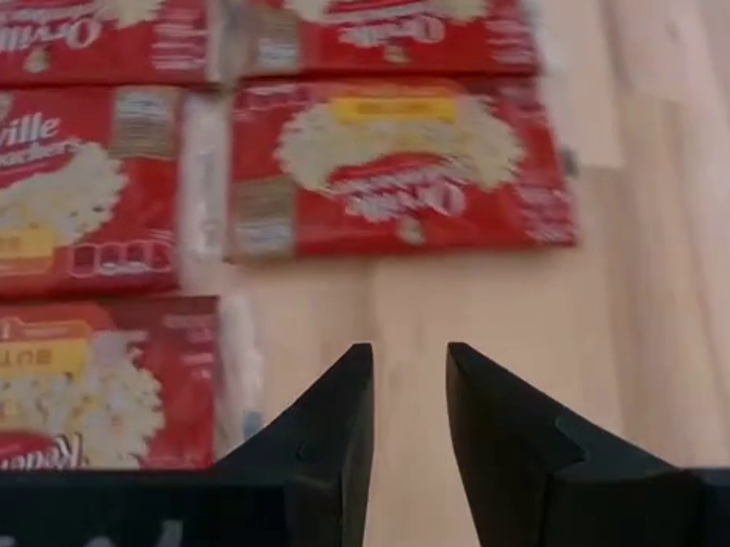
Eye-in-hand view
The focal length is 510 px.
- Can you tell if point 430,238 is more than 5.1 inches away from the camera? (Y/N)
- Y
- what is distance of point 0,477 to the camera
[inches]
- approximately 1.4 inches
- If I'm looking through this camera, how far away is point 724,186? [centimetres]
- approximately 27.4 centimetres
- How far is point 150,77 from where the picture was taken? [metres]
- approximately 0.254 metres
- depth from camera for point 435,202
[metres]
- approximately 0.234 metres
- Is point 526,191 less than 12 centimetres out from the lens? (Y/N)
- N
